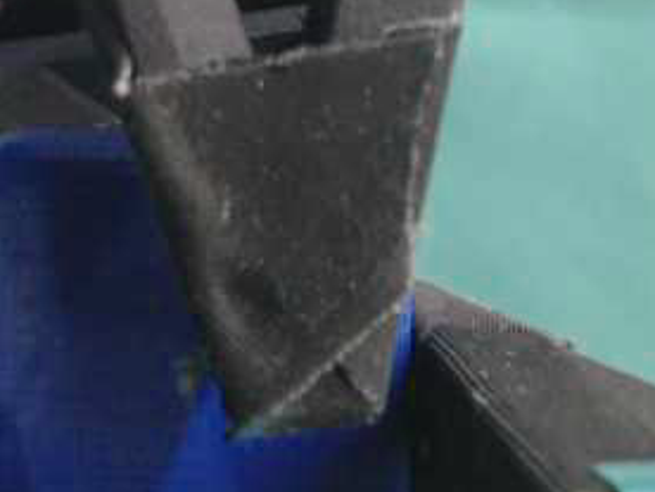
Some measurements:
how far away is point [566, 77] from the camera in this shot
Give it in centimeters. 58.5 cm.
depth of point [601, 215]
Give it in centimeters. 54.7 cm.
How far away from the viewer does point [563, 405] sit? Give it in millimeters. 123 mm.
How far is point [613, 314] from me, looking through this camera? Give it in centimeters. 52.1 cm.
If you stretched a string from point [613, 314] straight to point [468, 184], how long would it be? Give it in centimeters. 7.0 cm.
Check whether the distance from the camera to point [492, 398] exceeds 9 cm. Yep.
